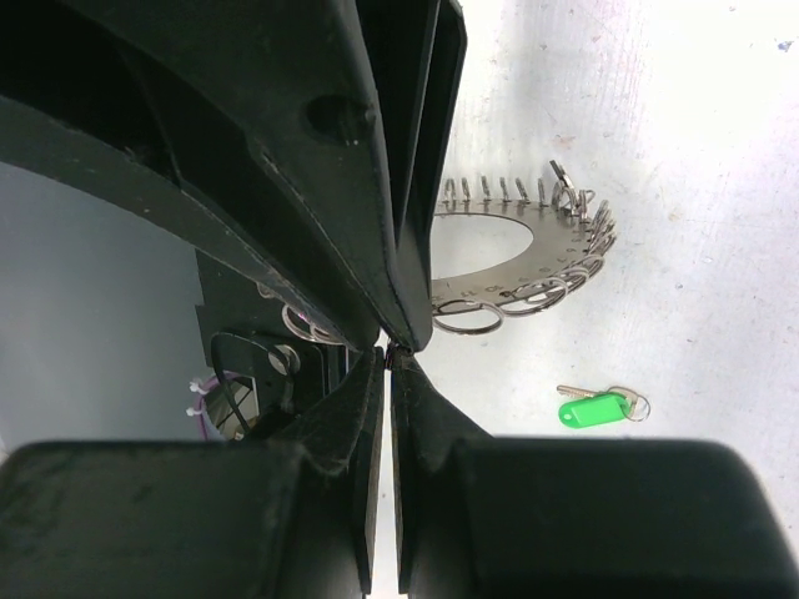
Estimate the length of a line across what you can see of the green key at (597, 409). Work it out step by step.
Physical size ≈ 4.7 cm
Endpoints: (559, 418), (626, 403)
Size in pixels = √((626 - 559)² + (418 - 403)²) = 69 px
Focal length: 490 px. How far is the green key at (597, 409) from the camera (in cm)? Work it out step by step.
Distance from the camera = focal length · physical size / size in pixels = 490 · 4.7 / 69 = 33.4 cm
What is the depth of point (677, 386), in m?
0.324
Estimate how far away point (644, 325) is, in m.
0.314
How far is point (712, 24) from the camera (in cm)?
24.3
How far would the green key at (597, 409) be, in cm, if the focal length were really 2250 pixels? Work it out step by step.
Distance from the camera = focal length · physical size / size in pixels = 2250 · 4.7 / 69 = 153.3 cm
